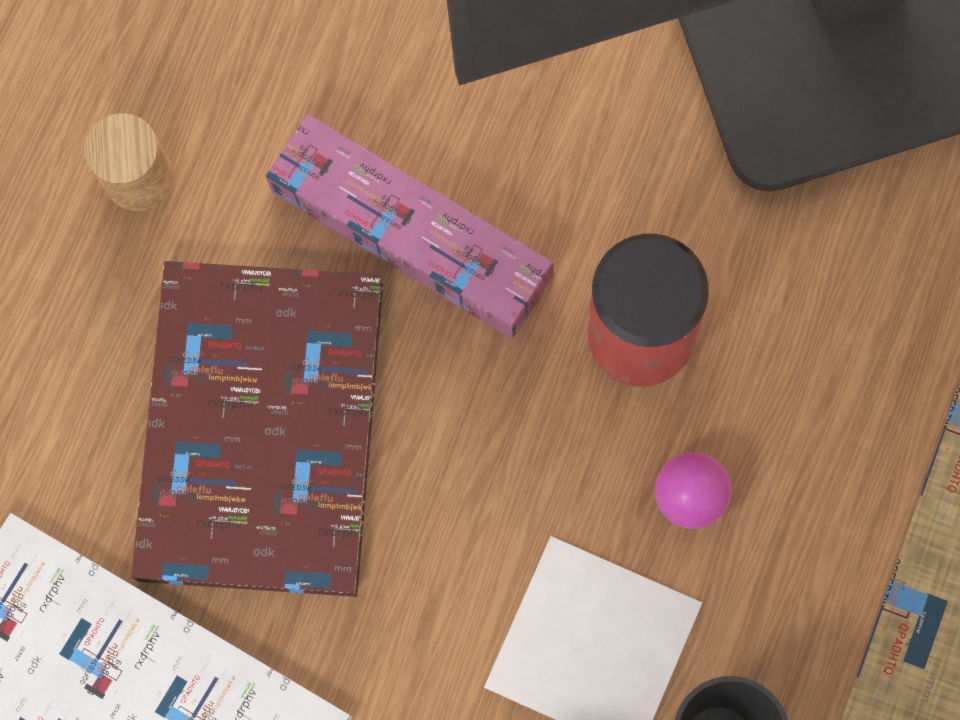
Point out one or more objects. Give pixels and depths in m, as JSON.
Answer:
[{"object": "tile", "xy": [592, 640], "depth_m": 1.300}, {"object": "box", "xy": [410, 226], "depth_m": 1.322}]

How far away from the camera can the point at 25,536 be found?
4.273 feet

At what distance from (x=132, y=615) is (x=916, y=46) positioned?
23.62 inches

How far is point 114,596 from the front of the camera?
1293mm

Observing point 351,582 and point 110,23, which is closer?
point 351,582

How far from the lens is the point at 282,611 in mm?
1312

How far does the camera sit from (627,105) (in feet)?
4.50

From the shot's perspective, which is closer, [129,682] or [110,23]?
[129,682]

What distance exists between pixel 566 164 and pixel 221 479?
0.29 metres

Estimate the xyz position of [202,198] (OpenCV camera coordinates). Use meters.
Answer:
(-0.175, -0.102, 1.368)

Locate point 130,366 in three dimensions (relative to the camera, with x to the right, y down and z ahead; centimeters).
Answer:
(-21.7, 0.4, 134.6)

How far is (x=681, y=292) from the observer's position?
4.007 feet

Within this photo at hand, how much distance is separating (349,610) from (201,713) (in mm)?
108

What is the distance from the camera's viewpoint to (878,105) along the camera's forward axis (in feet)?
4.46

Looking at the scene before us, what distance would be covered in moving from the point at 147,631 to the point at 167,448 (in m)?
0.11

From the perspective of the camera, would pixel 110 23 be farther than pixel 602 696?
Yes

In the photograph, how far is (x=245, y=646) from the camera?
4.292 ft

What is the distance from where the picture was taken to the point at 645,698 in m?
1.29
